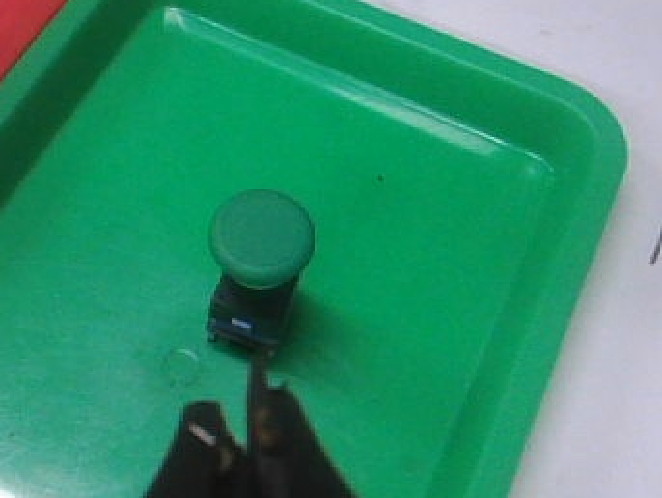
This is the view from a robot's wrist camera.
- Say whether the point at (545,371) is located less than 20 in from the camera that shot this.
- Yep
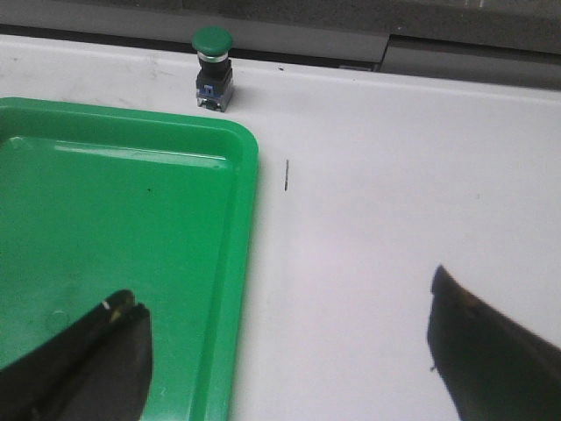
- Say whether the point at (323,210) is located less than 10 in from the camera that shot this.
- Nope
